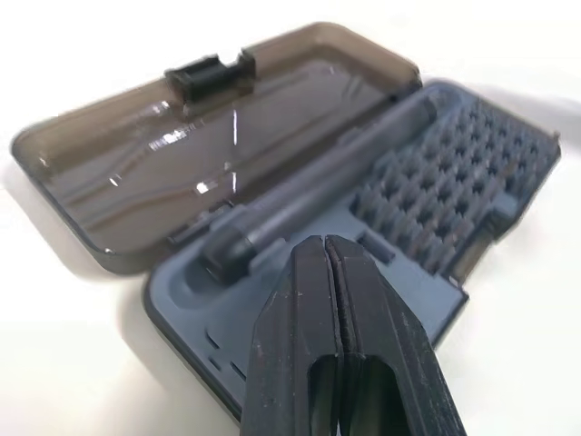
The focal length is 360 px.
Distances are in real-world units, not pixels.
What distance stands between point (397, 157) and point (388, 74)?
94 mm

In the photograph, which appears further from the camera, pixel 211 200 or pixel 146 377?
pixel 211 200

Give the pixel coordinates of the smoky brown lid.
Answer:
[218,136]

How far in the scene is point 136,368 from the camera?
10.6 cm

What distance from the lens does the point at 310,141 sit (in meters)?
0.184

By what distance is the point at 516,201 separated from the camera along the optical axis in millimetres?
154

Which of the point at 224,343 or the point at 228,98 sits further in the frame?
the point at 228,98

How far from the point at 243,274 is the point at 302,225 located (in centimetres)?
3.0

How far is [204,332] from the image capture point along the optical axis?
11.0 centimetres

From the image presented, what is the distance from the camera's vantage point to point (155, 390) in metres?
0.102

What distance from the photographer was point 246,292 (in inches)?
4.67

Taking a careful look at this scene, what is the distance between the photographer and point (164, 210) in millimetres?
147

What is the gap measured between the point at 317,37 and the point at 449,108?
10.6cm

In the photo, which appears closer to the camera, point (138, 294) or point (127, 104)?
point (138, 294)

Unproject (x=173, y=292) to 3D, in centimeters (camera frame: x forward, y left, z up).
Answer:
(11.7, 3.8, -2.3)

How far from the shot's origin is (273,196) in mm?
139

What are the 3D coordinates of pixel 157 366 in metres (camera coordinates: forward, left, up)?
(0.106, 0.039, -0.043)

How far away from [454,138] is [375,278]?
0.130m

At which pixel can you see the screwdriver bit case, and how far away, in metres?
[398, 218], 0.141 metres
